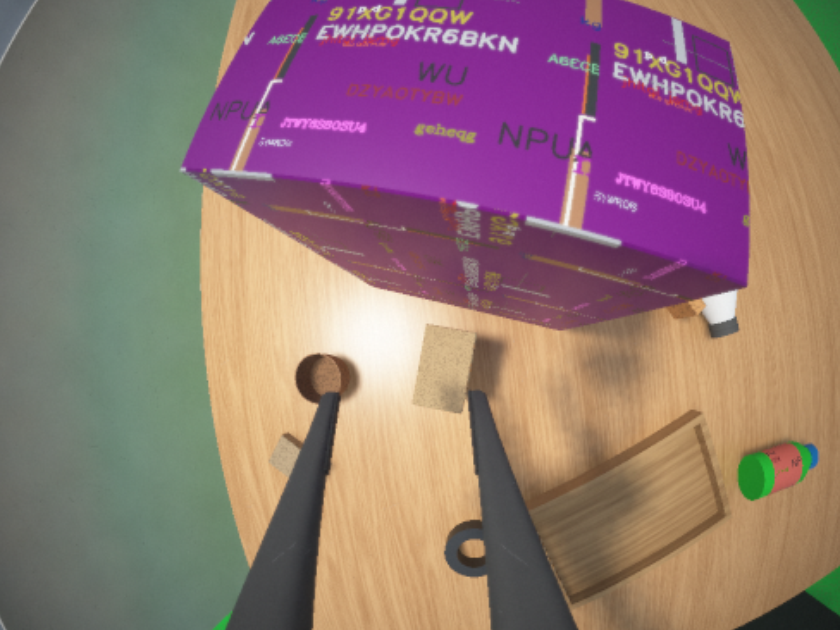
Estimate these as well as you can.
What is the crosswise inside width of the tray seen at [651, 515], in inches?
4.5
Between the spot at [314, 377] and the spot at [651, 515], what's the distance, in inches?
13.9
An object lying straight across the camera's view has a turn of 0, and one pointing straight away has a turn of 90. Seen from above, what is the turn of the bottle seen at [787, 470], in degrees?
4
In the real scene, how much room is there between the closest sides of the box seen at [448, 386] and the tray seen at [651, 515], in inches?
4.5
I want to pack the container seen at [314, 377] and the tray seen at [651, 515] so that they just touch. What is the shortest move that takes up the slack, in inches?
7.4
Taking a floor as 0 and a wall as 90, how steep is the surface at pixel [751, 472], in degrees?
90
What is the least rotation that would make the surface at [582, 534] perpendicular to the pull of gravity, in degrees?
0
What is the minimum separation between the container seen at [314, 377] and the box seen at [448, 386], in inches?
2.8
